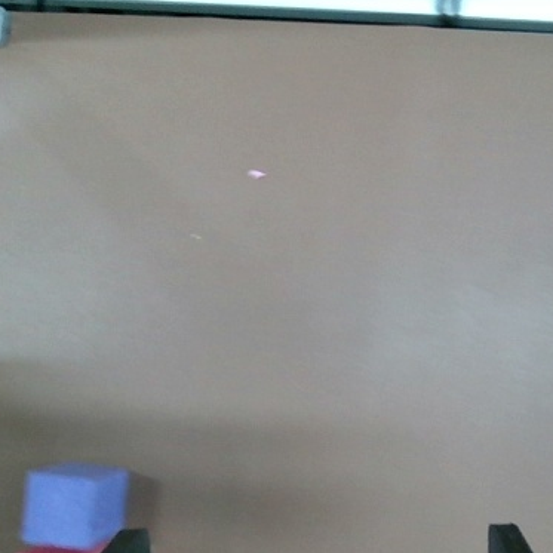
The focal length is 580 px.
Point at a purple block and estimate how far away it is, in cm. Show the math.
Pixel: (74, 503)
Edge pixels: (24, 501), (125, 511)
Size in the image = √((125 − 24)² + (511 − 501)²) = 101 px
Physical size ≈ 8.7 cm
Distance from the camera = focal length × physical size / size in the image = 580 × 8.7 / 101 = 50.0 cm
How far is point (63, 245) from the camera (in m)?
0.56
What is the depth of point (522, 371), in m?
0.53
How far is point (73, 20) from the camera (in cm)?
58.2
